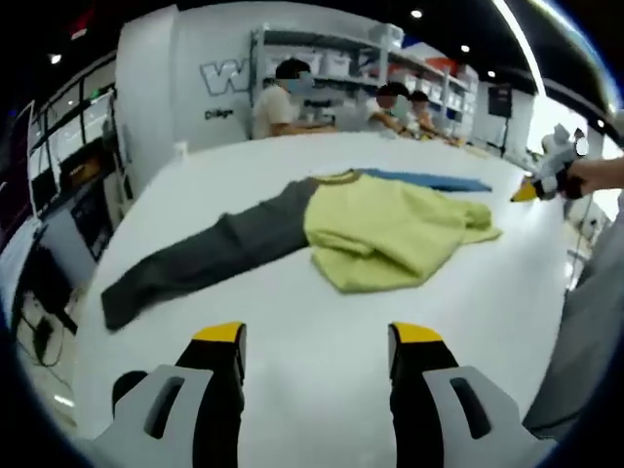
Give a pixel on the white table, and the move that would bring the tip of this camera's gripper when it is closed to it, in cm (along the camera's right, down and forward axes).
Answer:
(293,331), offset (-1.8, 3.7, 4.6)

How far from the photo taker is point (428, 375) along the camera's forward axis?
0.181 feet

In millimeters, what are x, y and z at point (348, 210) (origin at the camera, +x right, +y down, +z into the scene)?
(51, -39, 331)

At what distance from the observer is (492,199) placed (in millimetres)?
420

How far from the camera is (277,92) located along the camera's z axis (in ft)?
3.696

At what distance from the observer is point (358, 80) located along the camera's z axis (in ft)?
6.121

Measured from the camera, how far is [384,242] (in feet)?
0.769

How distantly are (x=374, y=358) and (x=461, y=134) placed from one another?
5.005m

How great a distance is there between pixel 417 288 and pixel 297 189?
273 mm

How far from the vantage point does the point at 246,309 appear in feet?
0.615

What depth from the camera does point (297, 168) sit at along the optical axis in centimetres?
52.0

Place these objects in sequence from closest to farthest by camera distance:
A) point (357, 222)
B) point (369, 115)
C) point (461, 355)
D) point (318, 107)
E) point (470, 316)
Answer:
point (461, 355), point (470, 316), point (357, 222), point (369, 115), point (318, 107)

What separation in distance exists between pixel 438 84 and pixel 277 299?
4.438m

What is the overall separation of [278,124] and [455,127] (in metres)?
3.970

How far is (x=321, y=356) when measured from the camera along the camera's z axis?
15.1 cm

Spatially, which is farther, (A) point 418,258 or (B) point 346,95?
(B) point 346,95

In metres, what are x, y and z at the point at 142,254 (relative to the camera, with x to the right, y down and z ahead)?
(-0.278, 0.033, 0.245)

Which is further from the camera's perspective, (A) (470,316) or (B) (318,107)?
(B) (318,107)
